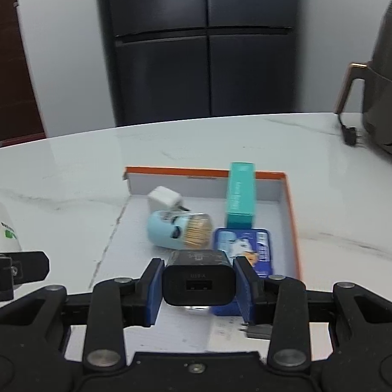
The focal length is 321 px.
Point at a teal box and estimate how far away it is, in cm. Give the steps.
Pixel: (240, 194)
Opposite edges: (226, 195), (256, 196)
Size in the image = √((256 − 226)² + (196 − 195)²) = 30 px
Real size ≈ 3.3 cm
Depth = focal length × real size / size in the image = 321 × 3.3 / 30 = 35.3 cm
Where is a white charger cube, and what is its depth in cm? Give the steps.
Pixel: (164, 198)
Opposite edges: (147, 198), (182, 198)
Size in the image = 182 − 147 = 35 px
Real size ≈ 4.5 cm
Depth = focal length × real size / size in the image = 321 × 4.5 / 35 = 41.3 cm
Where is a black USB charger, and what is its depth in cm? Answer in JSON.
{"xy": [198, 282], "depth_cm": 12.7}
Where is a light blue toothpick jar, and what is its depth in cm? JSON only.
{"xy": [179, 230], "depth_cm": 35.8}
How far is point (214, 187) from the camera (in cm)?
45.3
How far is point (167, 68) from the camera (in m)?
1.338
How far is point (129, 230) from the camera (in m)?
0.421
